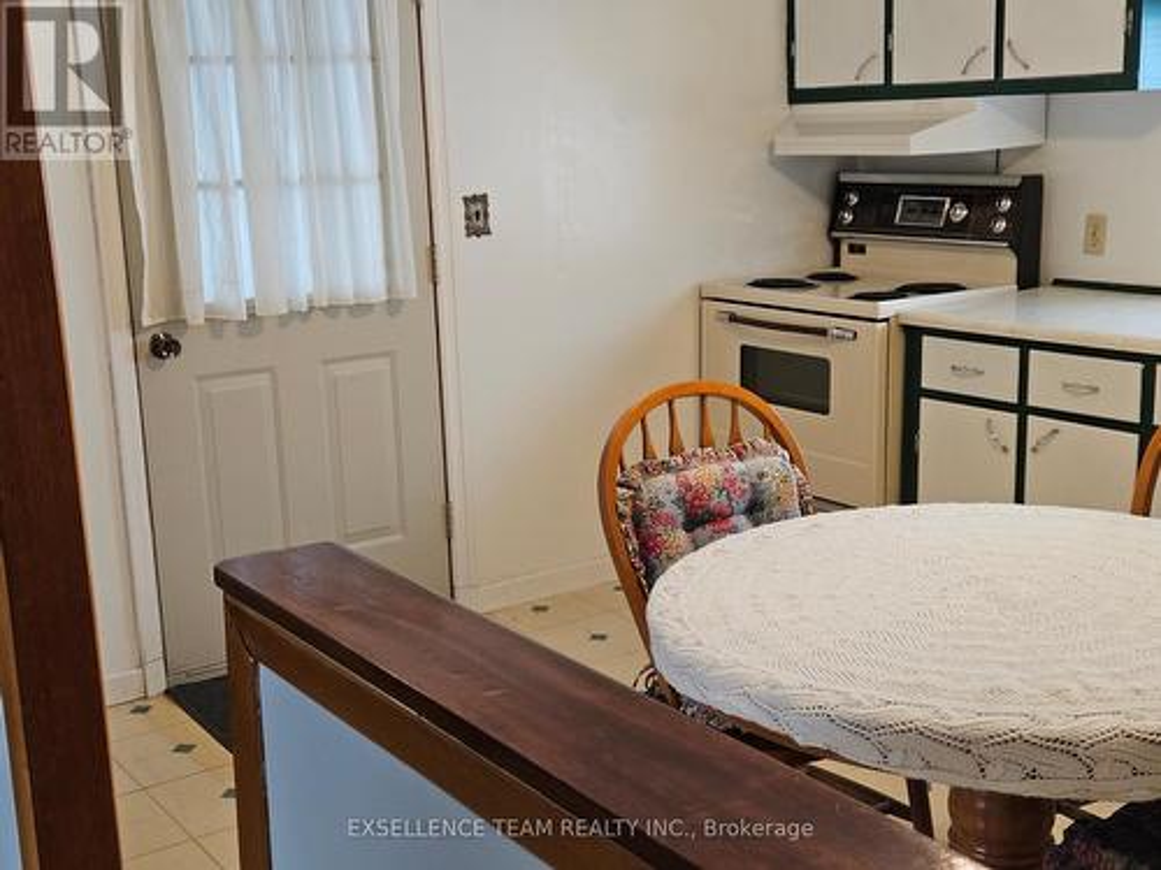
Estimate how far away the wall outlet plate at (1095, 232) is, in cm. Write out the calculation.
Endpoints: (1096, 212), (1093, 256)
True size ≈ 12.7 cm
Apparent size = √((1096 − 1093)² + (256 − 212)²) = 44 px
Focal length ≈ 1400 px
Distance from the camera = focal length × true size / apparent size = 1400 × 12.7 / 44 = 404.1 cm
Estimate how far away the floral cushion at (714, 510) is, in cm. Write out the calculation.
Endpoints: (627, 545), (796, 464)
True size ≈ 33.5 cm
Apparent size = √((796 − 627)² + (545 − 464)²) = 187 px
Distance from the camera = focal length × true size / apparent size = 1400 × 33.5 / 187 = 250.8 cm
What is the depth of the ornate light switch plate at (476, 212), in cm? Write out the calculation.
Endpoints: (474, 193), (478, 238)
True size ≈ 13.0 cm
Apparent size = √((478 − 474)² + (238 − 193)²) = 45 px
Distance from the camera = focal length × true size / apparent size = 1400 × 13.0 / 45 = 404.4 cm
